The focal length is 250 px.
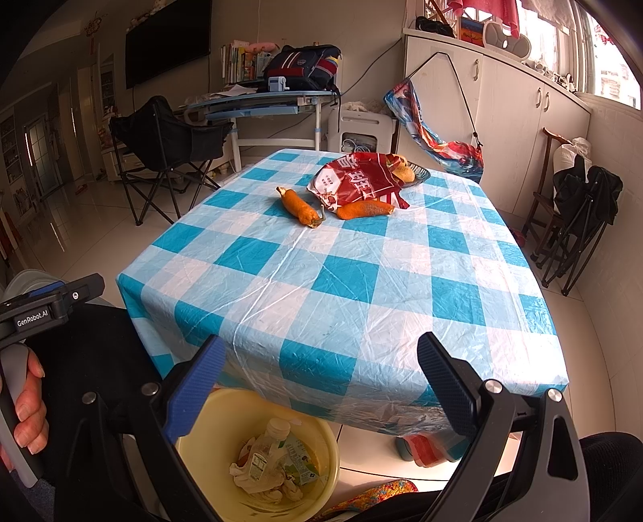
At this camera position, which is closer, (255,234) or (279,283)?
(279,283)

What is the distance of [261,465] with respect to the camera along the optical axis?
330 mm

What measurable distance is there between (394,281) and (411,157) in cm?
120.3

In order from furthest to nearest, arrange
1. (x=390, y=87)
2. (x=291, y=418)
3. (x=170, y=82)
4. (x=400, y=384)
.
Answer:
(x=170, y=82), (x=390, y=87), (x=291, y=418), (x=400, y=384)

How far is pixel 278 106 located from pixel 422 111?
71.9 cm

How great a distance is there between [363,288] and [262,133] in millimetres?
1659

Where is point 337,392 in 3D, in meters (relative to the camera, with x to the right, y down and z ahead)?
(0.013, 0.099, 0.182)

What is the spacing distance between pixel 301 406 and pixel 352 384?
113 mm

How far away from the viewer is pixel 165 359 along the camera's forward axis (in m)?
0.26

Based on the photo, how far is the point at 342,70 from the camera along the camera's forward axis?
44.64 inches

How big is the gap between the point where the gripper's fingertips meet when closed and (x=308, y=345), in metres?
0.05

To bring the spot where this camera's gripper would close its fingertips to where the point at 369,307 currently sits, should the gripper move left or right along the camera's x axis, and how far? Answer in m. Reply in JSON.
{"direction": "right", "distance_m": 0.039}

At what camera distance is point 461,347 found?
16.8cm

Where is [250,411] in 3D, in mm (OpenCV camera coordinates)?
(-120, 240, 355)

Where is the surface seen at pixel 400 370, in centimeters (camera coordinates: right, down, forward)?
(5.6, 7.1, 15.9)

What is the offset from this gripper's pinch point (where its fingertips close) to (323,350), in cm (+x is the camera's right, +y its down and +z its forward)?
(0.0, 2.2, 4.3)

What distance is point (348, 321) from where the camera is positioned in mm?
192

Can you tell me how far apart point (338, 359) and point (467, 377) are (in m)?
0.11

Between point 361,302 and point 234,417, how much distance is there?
1.016ft

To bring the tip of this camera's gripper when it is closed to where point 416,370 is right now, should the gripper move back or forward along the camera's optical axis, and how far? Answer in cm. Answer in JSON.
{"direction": "forward", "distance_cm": 2.8}

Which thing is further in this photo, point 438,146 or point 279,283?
point 438,146

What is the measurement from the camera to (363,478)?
0.38m

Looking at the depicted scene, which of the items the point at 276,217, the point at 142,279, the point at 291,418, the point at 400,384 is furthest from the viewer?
the point at 291,418

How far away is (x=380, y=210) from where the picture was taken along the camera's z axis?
317 millimetres

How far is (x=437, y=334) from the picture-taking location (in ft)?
0.59

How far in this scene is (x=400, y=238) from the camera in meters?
0.29
